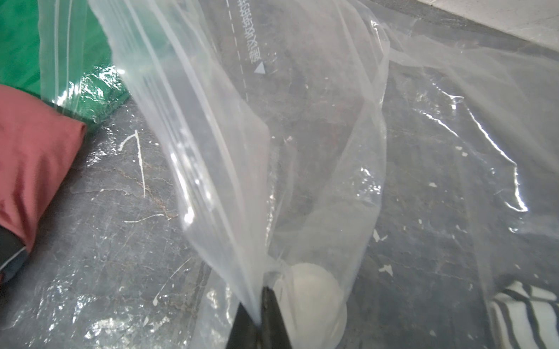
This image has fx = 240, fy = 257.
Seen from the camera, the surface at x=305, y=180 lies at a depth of 0.22 meters.
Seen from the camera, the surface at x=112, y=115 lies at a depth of 0.23 meters.
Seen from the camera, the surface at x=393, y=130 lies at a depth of 0.25 meters.
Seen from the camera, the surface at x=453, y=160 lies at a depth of 0.24 meters.
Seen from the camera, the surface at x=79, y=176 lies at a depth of 0.20 meters.
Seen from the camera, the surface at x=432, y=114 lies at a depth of 0.26 meters.
